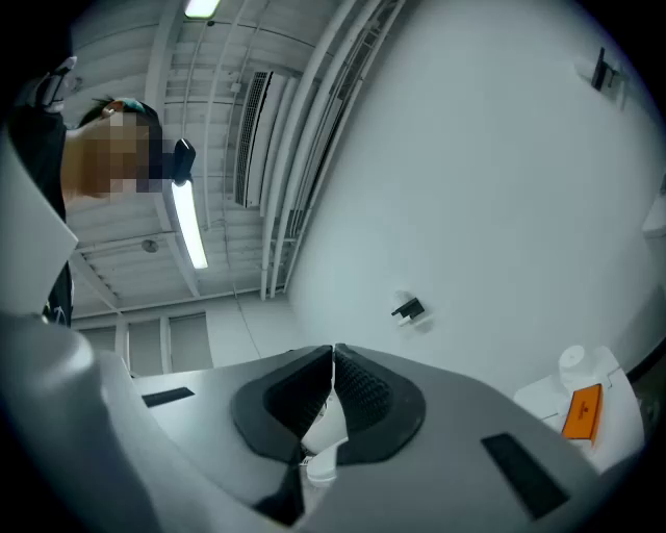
<question>which of pixel [233, 137] and pixel [298, 333] does the camera see from farther away</question>
<answer>Pixel [298, 333] is the farther one.</answer>
<question>depth from camera for the holder at pixel [409, 309]
(Unit: m)</question>
<answer>That's 0.9 meters.</answer>
<question>At what distance from the camera does pixel [444, 332] appear (m)?</question>
<answer>It's about 0.8 meters away.</answer>
<question>Tell me the distance from the camera to pixel [271, 262]. (Unit: m)</question>
<answer>It's about 2.3 meters away.</answer>
<question>Which object has the greater depth, pixel [430, 186] or pixel [208, 307]?</question>
<answer>That would be pixel [208, 307].</answer>
<question>Range to pixel [234, 221] (m)?</question>
<answer>Looks like 1.8 meters.</answer>
